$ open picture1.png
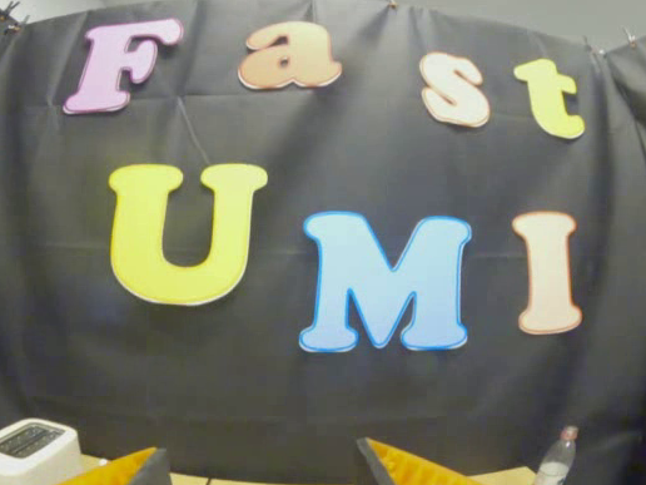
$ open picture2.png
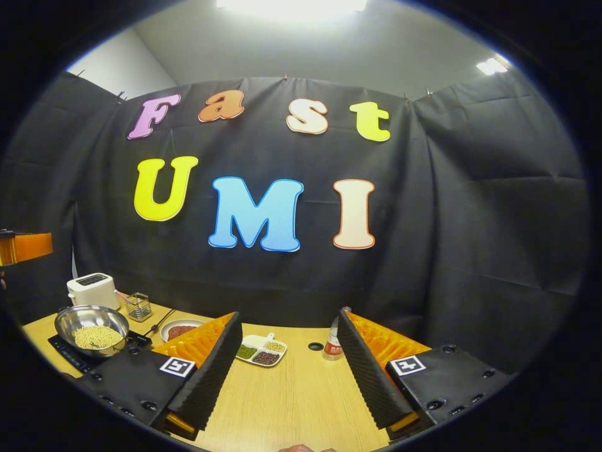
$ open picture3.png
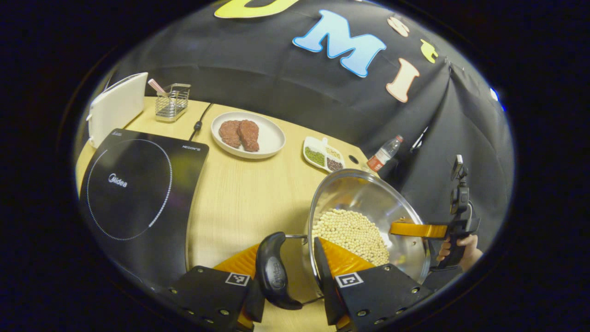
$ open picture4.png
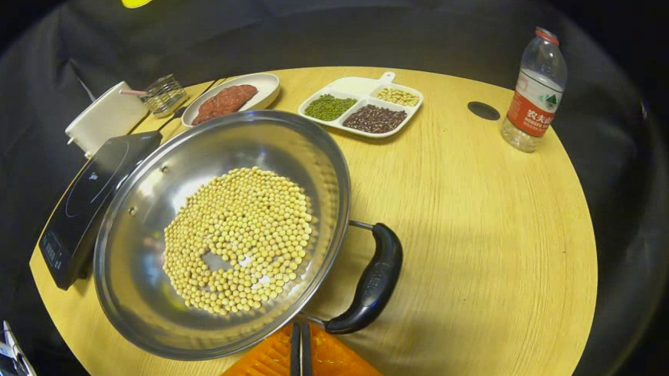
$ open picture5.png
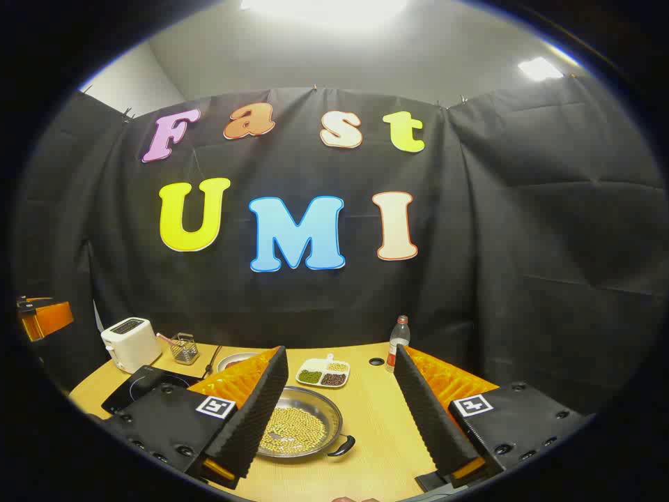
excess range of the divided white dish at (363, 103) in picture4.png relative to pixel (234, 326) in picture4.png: 7.4 in
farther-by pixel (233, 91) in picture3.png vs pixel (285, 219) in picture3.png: 7.3 in
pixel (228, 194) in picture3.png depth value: 9.8 in
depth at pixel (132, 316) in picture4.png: 5.1 in
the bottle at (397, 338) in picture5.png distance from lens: 24.1 in
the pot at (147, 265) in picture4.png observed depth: 7.7 in
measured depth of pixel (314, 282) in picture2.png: 29.1 in
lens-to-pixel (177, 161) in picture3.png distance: 7.4 in
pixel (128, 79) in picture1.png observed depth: 32.2 in
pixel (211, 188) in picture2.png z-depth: 27.7 in
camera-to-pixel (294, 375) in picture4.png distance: 2.7 in
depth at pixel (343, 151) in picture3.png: 25.2 in
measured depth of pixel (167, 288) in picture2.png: 27.1 in
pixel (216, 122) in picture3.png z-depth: 13.7 in
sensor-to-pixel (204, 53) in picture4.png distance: 20.5 in
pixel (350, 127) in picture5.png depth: 31.4 in
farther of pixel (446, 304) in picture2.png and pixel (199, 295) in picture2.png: pixel (199, 295) in picture2.png
